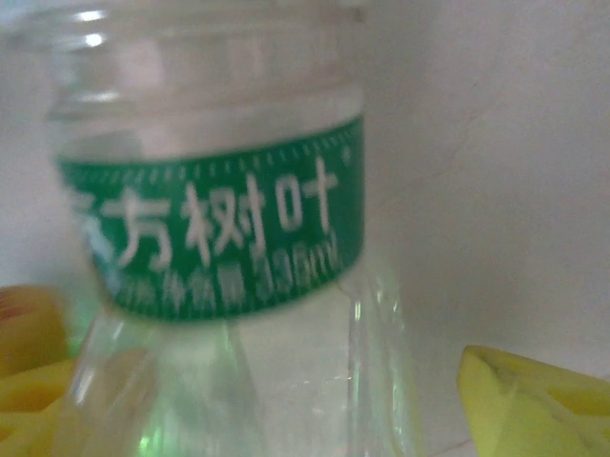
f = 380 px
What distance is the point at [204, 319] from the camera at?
0.082 metres
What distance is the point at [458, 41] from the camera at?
0.070 metres
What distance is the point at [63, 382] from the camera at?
0.071 metres
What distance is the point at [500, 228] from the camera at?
0.085 metres
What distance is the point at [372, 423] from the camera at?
0.117 metres
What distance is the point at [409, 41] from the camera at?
0.071 metres
